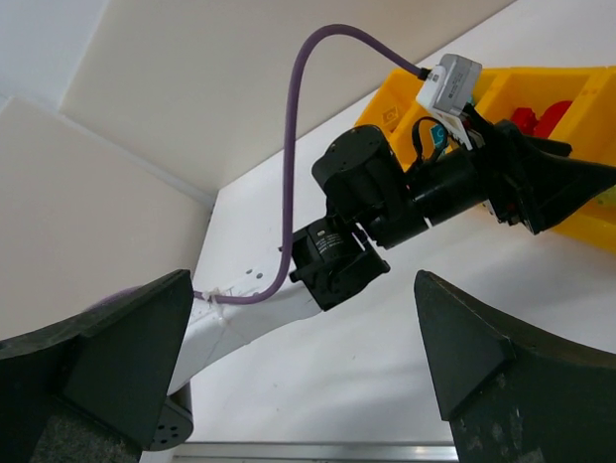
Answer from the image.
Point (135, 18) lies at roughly 0.787m from the camera.
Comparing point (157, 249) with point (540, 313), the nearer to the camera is point (540, 313).
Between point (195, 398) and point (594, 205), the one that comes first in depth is point (594, 205).
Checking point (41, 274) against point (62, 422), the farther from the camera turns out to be point (41, 274).
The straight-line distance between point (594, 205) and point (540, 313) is 0.135m.
